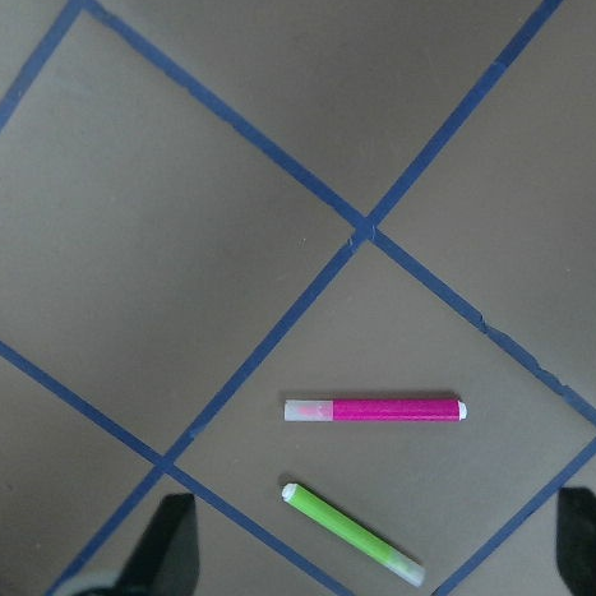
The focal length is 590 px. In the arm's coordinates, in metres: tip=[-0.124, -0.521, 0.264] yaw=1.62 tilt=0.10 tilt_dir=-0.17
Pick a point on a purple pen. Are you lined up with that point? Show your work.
Purple pen: at (345, 410)
Where the gripper would land: (354, 302)
Gap right in the picture ≈ -0.008 m
Gap up in the picture ≈ -0.079 m
Picture right, in the arm's axes = (cos(yaw), sin(yaw)) = (cos(1.62), sin(1.62)) = (-0.049, 0.999)
Picture up, in the arm's axes = (-sin(yaw), cos(yaw)) = (-0.999, -0.049)
Move = gap right * picture right + gap up * picture up = -0.008 * (-0.049, 0.999) + (-0.079) * (-0.999, -0.049) = (0.079, -0.004) m
Target = tip + move = (-0.124, -0.521) + (0.079, -0.004) = (-0.045, -0.525) m
Length of the move = sqrt(0.079^2 + (-0.004)^2) = 0.079 m
Lined up (within 0.02 m)? 0.079 >= 0.02, so no
